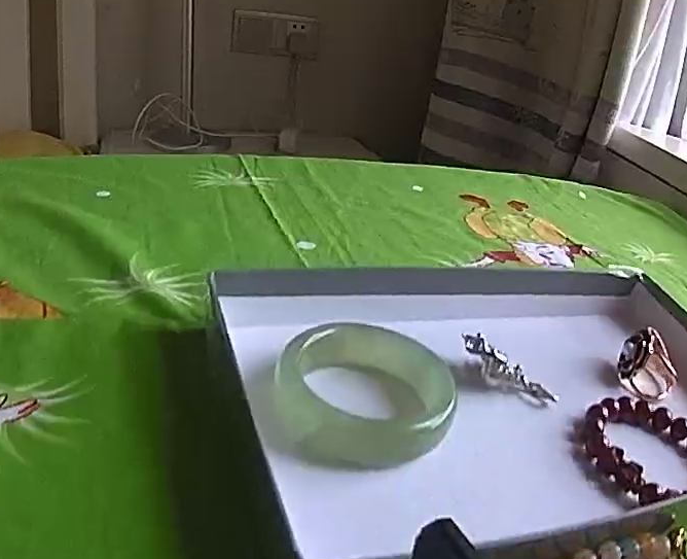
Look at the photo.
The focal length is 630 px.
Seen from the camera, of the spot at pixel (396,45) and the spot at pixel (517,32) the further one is the spot at pixel (396,45).
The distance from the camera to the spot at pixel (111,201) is 43.6 cm.
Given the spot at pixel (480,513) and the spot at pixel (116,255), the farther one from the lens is the spot at pixel (116,255).
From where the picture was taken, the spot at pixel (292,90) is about 123.8 cm away.
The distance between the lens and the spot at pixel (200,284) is 34.3 cm.
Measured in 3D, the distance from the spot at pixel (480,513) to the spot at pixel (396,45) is 119.1 cm.
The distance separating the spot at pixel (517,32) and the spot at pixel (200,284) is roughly 84.3 cm.
